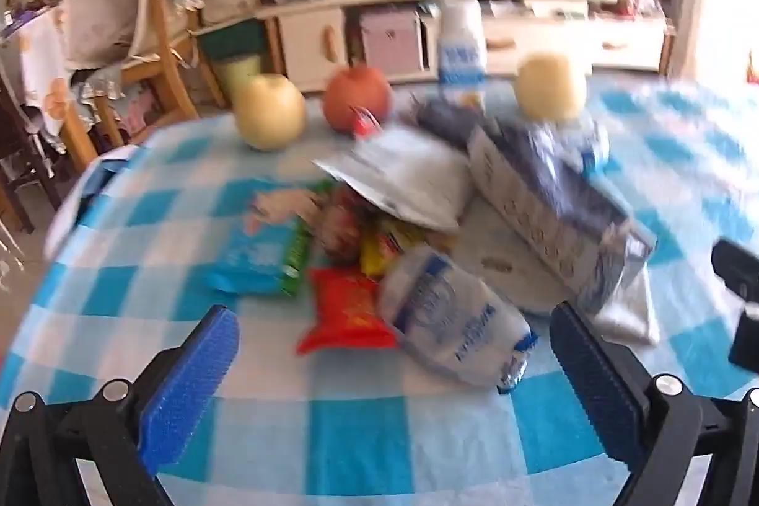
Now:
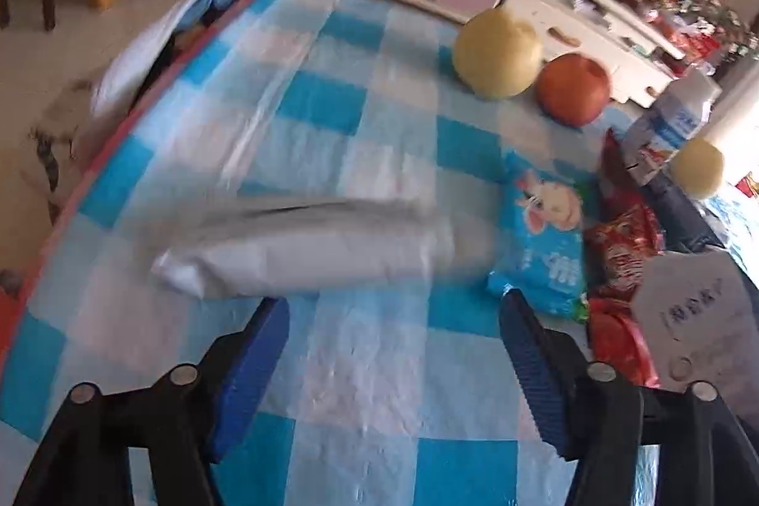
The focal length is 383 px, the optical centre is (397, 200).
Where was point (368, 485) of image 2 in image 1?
hidden
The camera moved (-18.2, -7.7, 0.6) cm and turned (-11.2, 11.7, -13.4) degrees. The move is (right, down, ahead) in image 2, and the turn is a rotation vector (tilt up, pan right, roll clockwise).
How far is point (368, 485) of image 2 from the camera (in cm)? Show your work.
In image 1: hidden, so can't triangulate
Estimated depth ≈ 12.9 cm
